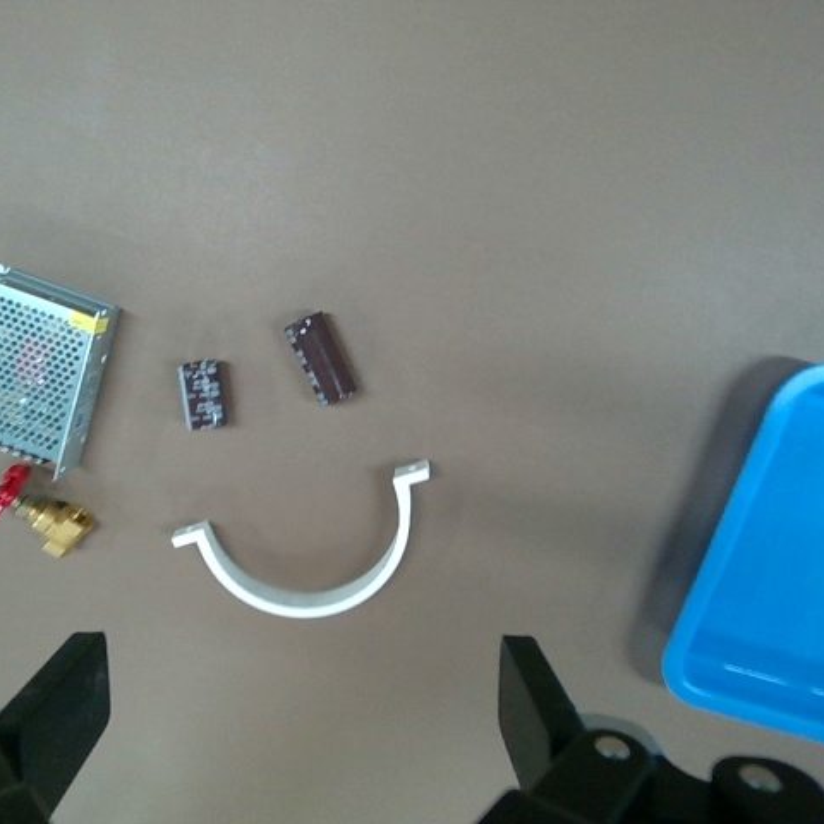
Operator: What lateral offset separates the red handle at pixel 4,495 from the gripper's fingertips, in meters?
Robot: left by 0.240 meters
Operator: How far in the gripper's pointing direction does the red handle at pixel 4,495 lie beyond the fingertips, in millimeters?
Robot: around 319 millimeters
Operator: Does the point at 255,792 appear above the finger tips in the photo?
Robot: no
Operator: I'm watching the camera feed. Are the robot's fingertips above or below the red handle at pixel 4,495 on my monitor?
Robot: below
